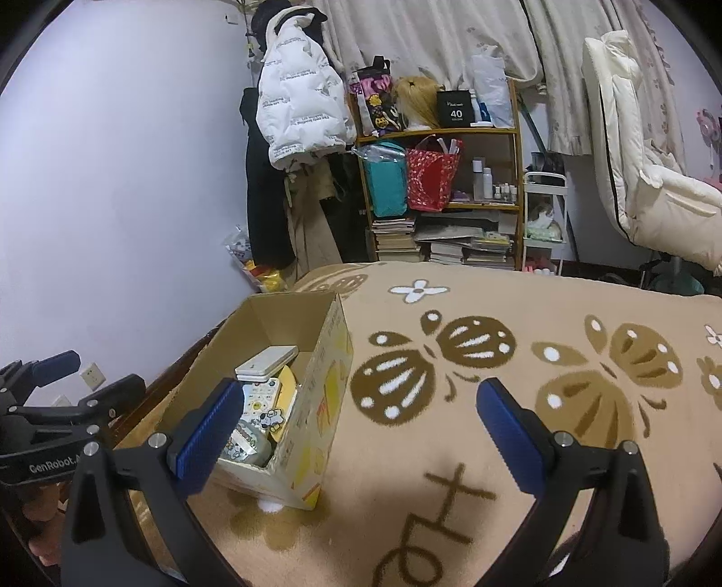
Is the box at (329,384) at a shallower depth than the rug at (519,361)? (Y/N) Y.
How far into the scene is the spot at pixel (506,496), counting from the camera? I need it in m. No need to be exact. Approx. 0.19 meters.
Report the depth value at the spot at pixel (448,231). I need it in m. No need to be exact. Approx. 1.18 meters.
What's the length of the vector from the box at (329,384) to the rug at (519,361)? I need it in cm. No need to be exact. Approx. 25 centimeters.
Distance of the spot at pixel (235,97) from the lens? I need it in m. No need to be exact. Approx. 1.05 meters.
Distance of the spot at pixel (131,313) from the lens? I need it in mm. Approx. 826 millimeters.
